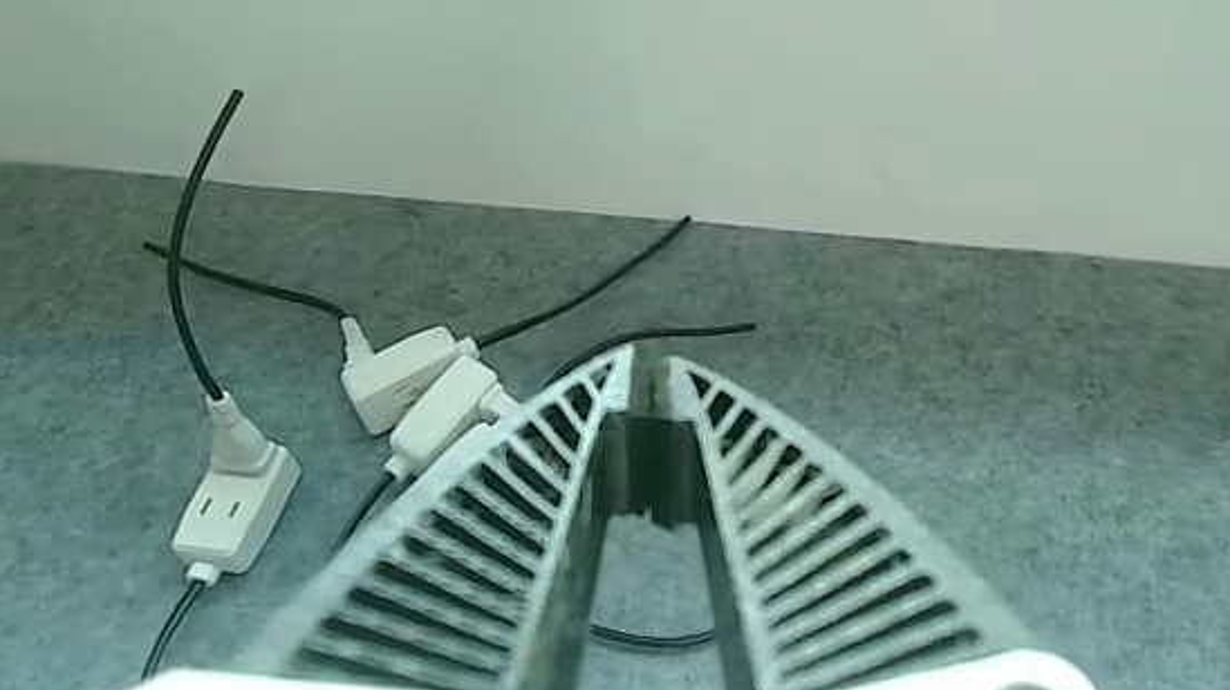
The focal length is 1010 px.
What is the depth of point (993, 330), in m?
0.481
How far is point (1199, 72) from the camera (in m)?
0.424
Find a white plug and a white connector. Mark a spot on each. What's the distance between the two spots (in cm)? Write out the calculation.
White plug: at (384, 381), depth ≈ 43.2 cm
White connector: at (238, 500), depth ≈ 40.6 cm
Offset in the image plane ≈ 6.5 cm
Depth offset = 43.2 − 40.6 = 2.6 cm
Straight-line distance = √(offset in the image plane² + depth offset²) = √(6.5² + 2.6²) = 7.0 cm
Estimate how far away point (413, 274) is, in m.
0.509
